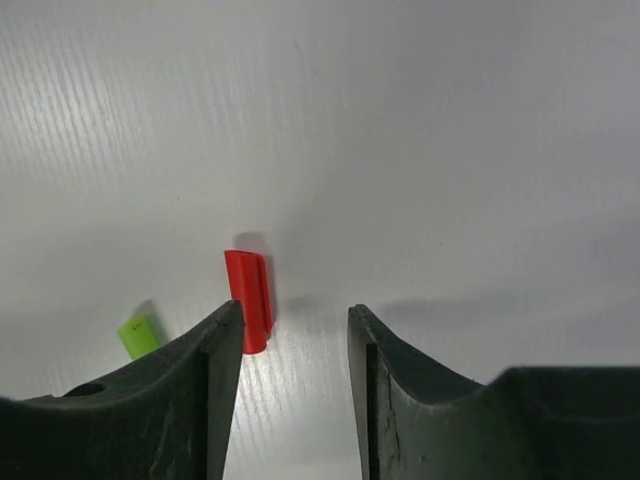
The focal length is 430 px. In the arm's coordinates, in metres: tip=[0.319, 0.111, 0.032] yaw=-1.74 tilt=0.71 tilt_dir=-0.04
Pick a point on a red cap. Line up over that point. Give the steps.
Red cap: pixel (249, 284)
Where the gripper would land: (311, 290)
Offset right in the image ≈ -0.023 m
Offset up in the image ≈ 0.004 m
Image right, in the arm's axes = (cos(yaw), sin(yaw)) = (cos(-1.74), sin(-1.74)) = (-0.168, -0.986)
Image up, in the arm's axes = (-sin(yaw), cos(yaw)) = (0.986, -0.168)
Move = offset right × image right + offset up × image up = -0.023 × (-0.168, -0.986) + 0.004 × (0.986, -0.168) = (0.008, 0.022) m
Goal = tip + move = (0.319, 0.111) + (0.008, 0.022) = (0.327, 0.133) m
Length of the move = √(0.008² + 0.022²) = 0.023 m
Lined up before moving (within 0.02 m)? 0.023 ≥ 0.02, so no
